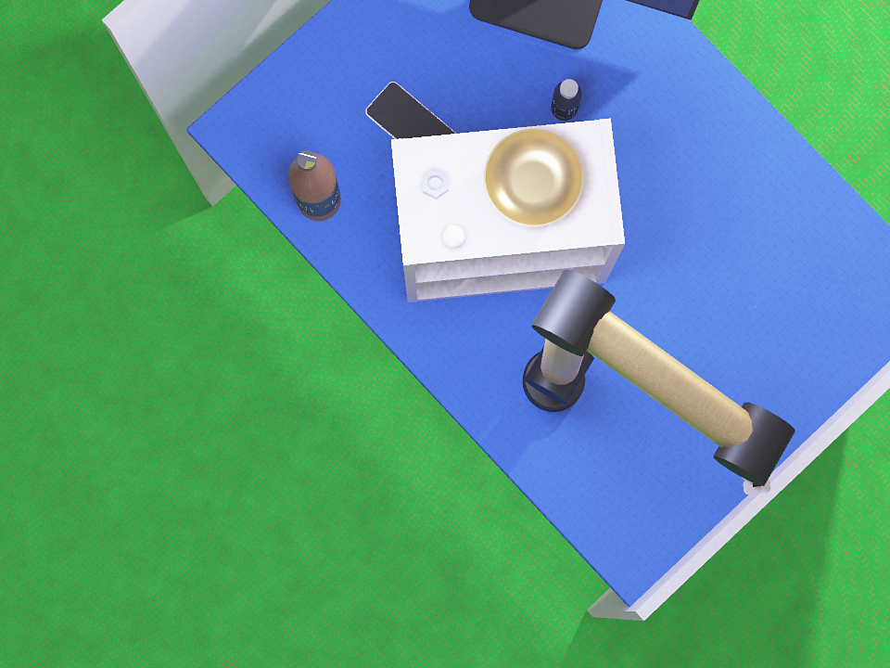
spatial distance the phone at column 404, row 115 to the bottle at column 314, row 186 ... 0.3 metres.
range the spot at pixel column 448, row 158 to the spot at pixel column 105, row 558 ... 1.6 metres.
depth to the bowl at column 533, row 177 ... 2.9 metres.
